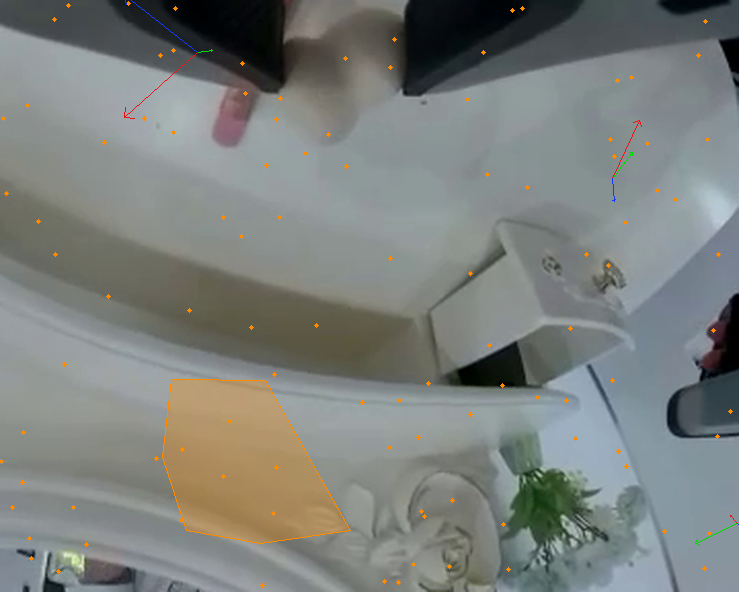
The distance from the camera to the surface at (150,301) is 0.225m.
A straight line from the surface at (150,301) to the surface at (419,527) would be 0.301m long.
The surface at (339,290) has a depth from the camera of 0.240m.
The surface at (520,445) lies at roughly 0.349m from the camera.
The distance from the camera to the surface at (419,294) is 0.255m.
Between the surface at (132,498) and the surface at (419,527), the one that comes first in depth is the surface at (132,498).
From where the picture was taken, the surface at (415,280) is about 0.241m away.
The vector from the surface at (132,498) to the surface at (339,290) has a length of 0.205m.
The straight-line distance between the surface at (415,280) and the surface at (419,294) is 0.019m.
